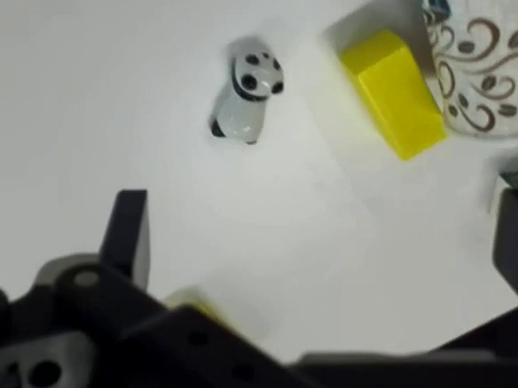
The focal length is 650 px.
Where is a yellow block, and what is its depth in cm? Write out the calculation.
Position in the image: (379, 62)
Edge pixels: (366, 40), (426, 149)
Apparent size = sqrt((426 - 366)^2 + (149 - 40)^2) = 124 px
True size: about 6.5 cm
Distance from the camera = focal length * true size / apparent size = 650 * 6.5 / 124 = 34.1 cm
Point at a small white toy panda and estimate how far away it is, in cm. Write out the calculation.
Position in the image: (256, 69)
Edge pixels: (234, 139), (268, 48)
Apparent size = sqrt((268 - 234)^2 + (139 - 48)^2) = 97 px
True size: about 5.4 cm
Distance from the camera = focal length * true size / apparent size = 650 * 5.4 / 97 = 36.2 cm
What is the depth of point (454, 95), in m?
0.299
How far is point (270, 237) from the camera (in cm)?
39.8
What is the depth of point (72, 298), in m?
0.111
